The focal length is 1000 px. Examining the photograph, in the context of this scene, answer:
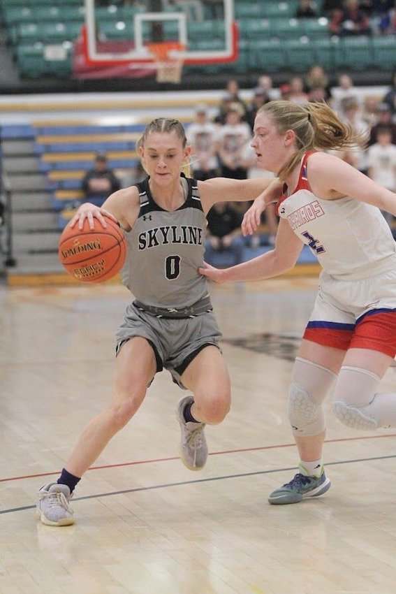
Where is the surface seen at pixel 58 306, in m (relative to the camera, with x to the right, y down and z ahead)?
(-1.65, 0.11, 11.80)

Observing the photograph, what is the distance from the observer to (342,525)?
3949mm

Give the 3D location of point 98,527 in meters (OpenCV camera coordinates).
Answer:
(-0.40, 0.92, 3.99)

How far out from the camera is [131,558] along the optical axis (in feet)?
11.9

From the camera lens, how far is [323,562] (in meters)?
3.49

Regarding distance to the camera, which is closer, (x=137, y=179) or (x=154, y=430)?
(x=154, y=430)

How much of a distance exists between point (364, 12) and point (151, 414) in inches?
617

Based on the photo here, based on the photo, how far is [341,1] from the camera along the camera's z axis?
19812 mm

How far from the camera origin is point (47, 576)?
3.43m

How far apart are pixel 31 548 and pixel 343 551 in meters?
1.16

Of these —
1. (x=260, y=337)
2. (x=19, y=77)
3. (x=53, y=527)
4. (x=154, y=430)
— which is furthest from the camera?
(x=19, y=77)

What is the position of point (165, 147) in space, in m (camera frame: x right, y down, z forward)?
(-0.14, -0.63, 4.21)

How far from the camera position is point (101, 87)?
18141 mm

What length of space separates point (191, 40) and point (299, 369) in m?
14.2

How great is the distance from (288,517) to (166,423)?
6.34 ft

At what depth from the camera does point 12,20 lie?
1858 centimetres

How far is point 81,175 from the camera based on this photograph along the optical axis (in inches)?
643

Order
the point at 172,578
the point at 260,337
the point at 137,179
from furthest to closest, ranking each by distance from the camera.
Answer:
the point at 137,179, the point at 260,337, the point at 172,578

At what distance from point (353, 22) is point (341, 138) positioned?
52.3ft

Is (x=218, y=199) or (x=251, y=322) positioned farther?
(x=251, y=322)

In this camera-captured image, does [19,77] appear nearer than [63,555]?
No

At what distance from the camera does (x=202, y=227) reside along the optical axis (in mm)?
4477

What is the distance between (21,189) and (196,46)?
3.98 m
